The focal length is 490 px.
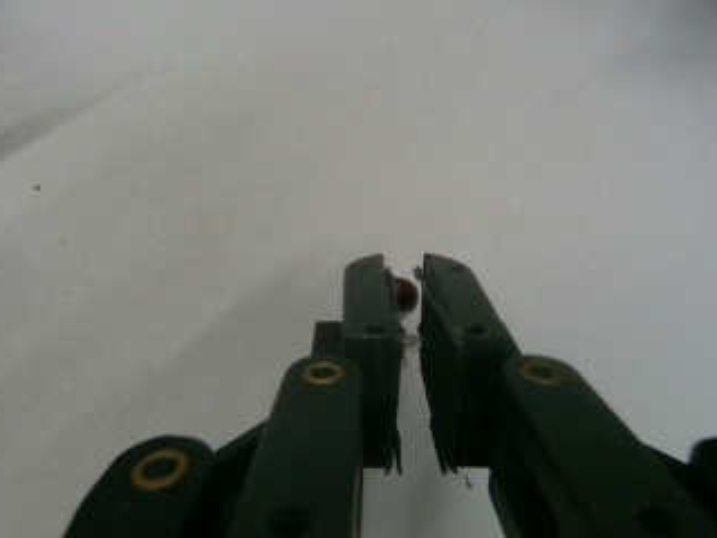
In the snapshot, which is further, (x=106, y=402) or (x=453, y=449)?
(x=106, y=402)

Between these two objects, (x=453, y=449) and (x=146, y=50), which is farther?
(x=146, y=50)

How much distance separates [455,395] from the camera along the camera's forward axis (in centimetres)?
7.7

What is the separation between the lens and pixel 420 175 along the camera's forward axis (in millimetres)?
152

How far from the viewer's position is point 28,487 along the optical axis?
0.10 metres

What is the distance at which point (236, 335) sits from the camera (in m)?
0.12

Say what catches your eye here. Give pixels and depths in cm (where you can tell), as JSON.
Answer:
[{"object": "small dark-red bead", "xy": [402, 294]}, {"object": "white table", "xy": [574, 144], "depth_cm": 16.6}]

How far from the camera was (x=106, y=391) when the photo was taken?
11.3 cm

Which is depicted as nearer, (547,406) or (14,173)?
(547,406)

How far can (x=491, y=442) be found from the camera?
78mm

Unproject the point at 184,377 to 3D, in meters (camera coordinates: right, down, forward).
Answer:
(-0.042, 0.026, 0.116)

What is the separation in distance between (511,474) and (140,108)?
0.14 m

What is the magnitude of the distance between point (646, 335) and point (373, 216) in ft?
0.28

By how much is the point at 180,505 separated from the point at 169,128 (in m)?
0.12

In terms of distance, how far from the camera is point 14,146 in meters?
0.14

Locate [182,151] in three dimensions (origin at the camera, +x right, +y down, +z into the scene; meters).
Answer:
(-0.053, -0.035, 0.145)

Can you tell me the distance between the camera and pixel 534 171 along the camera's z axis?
0.521ft

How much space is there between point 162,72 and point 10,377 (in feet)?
0.34
